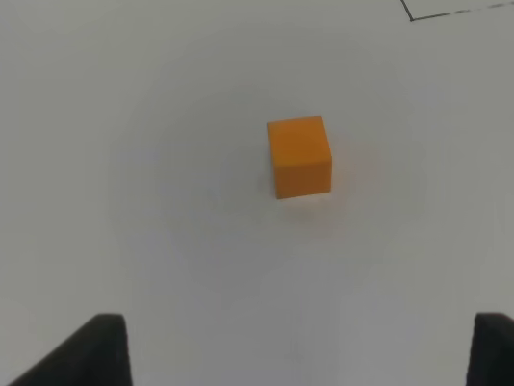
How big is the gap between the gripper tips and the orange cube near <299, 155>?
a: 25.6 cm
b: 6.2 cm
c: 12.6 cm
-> a
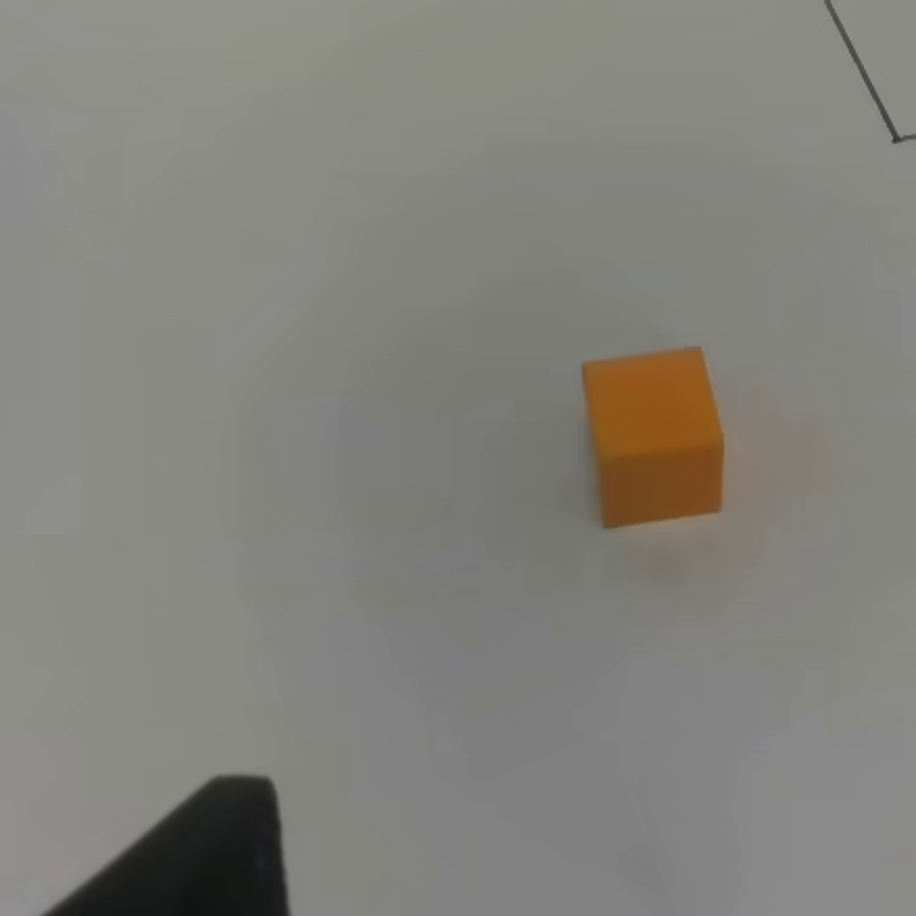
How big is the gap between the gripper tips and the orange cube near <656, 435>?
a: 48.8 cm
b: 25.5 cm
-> b
